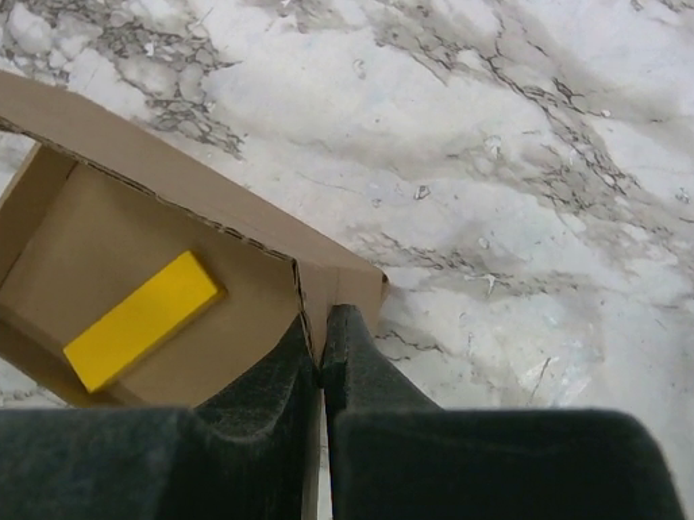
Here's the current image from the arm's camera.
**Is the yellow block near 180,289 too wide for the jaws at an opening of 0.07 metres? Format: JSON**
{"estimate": false}

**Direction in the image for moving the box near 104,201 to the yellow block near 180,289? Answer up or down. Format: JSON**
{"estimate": "down"}

